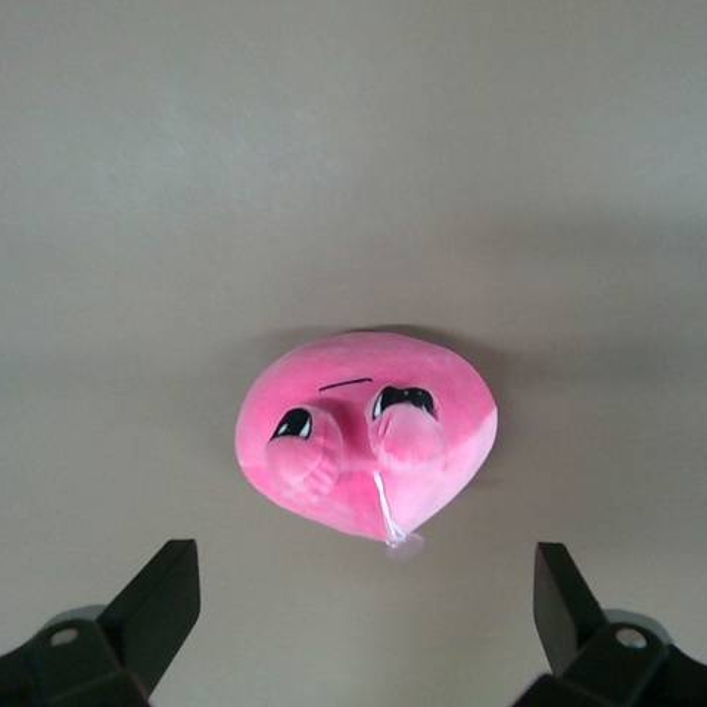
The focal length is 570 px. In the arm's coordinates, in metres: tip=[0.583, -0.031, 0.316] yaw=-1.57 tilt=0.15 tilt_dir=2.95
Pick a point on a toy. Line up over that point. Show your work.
Toy: pixel (379, 427)
Spot straight below the gripper: (391, 405)
Offset right in the image ~ -0.007 m
Offset up in the image ~ -0.011 m
Image right, in the arm's axes = (cos(yaw), sin(yaw)) = (cos(-1.57), sin(-1.57)) = (0.001, -1.000)
Image up, in the arm's axes = (-sin(yaw), cos(yaw)) = (1.000, 0.001)
Move = offset right * image right + offset up * image up = -0.007 * (0.001, -1.000) + (-0.011) * (1.000, 0.001) = (-0.011, 0.007) m
Target = tip + move = (0.583, -0.031) + (-0.011, 0.007) = (0.572, -0.024) m
Length of the move = sqrt((-0.011)**2 + 0.007**2) = 0.013 m
Lined up before the move (within 0.02 m)? 0.013 < 0.02, so yes
